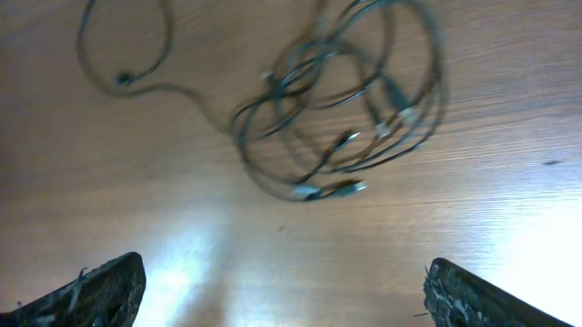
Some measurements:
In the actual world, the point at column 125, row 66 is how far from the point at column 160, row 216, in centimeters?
22.1 centimeters.
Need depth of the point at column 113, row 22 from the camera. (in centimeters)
40.1 centimeters.
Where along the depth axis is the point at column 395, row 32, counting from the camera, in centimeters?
28.8 centimeters.
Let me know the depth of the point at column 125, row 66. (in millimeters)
408 millimeters.
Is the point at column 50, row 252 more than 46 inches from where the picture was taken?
No.
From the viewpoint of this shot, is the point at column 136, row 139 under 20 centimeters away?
No.
